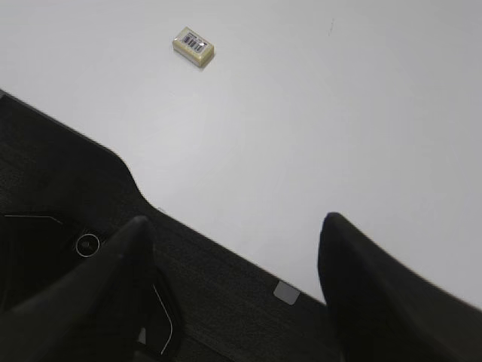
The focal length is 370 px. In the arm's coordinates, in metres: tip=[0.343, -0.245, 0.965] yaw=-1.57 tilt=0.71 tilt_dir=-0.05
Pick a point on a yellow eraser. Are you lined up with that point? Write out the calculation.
Yellow eraser: at (188, 43)
Going straight down, the gripper lands at: (219, 271)
Offset right in the image ≈ -0.033 m
Offset up in the image ≈ 0.187 m
Image right, in the arm's axes = (cos(yaw), sin(yaw)) = (cos(-1.57), sin(-1.57)) = (0.001, -1.000)
Image up, in the arm's axes = (-sin(yaw), cos(yaw)) = (1.000, 0.001)
Move = offset right · image right + offset up · image up = -0.033 · (0.001, -1.000) + 0.187 · (1.000, 0.001) = (0.187, 0.033) m
Target = tip + move = (0.343, -0.245) + (0.187, 0.033) = (0.530, -0.212) m
Length of the move = √(0.187² + 0.033²) = 0.190 m
Lined up (within 0.02 m)? 0.190 ≥ 0.02, so no
